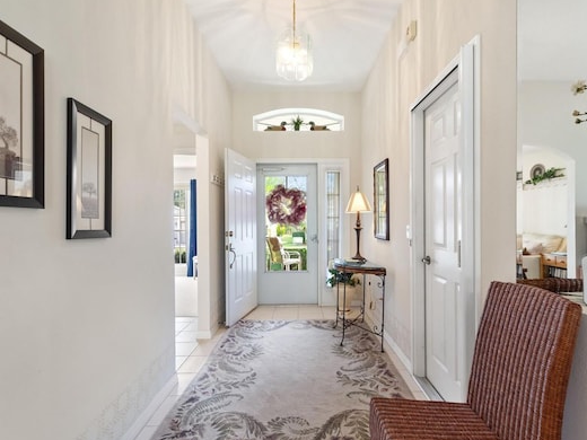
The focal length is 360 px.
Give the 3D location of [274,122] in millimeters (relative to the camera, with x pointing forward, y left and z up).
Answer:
(5294, 265, 1425)

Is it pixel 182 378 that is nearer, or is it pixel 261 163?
pixel 182 378

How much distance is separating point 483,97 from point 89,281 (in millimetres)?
2028

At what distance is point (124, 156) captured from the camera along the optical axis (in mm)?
2088

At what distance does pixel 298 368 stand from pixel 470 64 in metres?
2.49

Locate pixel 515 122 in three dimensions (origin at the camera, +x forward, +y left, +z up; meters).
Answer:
(1.49, -0.94, 0.41)

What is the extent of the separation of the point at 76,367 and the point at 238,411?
3.77ft

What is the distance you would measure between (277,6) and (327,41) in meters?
0.77

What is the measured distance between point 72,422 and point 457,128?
7.96 ft

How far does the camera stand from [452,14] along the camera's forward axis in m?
2.01

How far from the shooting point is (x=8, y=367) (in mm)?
1233

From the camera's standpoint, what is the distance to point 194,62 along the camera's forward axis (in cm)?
333

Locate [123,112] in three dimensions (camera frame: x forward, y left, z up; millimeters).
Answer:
(2056, 944, 602)

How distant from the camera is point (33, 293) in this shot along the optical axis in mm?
1351

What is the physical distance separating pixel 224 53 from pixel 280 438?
3622 mm

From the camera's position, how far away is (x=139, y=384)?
2.20 metres

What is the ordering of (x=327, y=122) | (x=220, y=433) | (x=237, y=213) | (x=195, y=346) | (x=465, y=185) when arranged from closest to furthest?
(x=465, y=185) → (x=220, y=433) → (x=195, y=346) → (x=237, y=213) → (x=327, y=122)

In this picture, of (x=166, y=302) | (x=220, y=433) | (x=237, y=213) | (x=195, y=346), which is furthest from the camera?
(x=237, y=213)

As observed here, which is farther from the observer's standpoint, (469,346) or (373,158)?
(373,158)

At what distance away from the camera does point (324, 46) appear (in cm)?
374

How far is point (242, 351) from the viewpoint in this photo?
11.2 ft

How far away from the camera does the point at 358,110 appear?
499 centimetres

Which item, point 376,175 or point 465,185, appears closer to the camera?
point 465,185
